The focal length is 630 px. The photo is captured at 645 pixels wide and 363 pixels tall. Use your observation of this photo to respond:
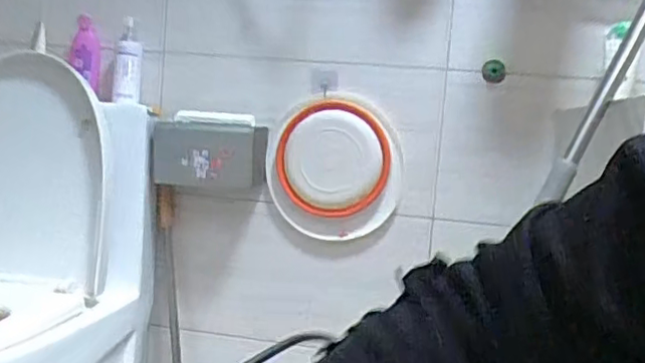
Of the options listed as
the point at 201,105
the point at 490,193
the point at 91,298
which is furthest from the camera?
the point at 201,105

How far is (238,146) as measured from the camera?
1187 millimetres

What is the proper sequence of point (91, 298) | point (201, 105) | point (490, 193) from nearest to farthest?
point (91, 298), point (490, 193), point (201, 105)

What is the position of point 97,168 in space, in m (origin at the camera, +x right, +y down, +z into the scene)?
(-0.421, -0.024, 1.182)

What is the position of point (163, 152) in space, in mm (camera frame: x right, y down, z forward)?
(-296, -53, 1173)

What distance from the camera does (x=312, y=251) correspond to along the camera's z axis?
50.60 inches

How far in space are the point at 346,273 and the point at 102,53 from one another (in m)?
0.669

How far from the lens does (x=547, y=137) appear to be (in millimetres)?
1262

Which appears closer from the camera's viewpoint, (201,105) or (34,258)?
(34,258)

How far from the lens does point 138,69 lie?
126.4 centimetres

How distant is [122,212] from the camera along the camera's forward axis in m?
1.209

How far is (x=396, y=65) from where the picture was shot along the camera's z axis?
1.239 meters

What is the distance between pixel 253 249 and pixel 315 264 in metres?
0.139

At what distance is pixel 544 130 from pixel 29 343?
1013 mm

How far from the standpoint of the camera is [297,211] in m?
1.226

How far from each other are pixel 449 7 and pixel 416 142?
0.885ft

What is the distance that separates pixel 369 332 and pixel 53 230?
103.8 centimetres

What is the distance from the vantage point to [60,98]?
3.754 feet

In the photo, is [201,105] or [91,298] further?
[201,105]

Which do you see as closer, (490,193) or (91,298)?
(91,298)

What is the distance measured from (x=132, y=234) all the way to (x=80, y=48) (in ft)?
1.298

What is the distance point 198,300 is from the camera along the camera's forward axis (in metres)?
1.339

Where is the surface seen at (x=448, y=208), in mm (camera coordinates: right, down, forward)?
(252, 53, 1261)
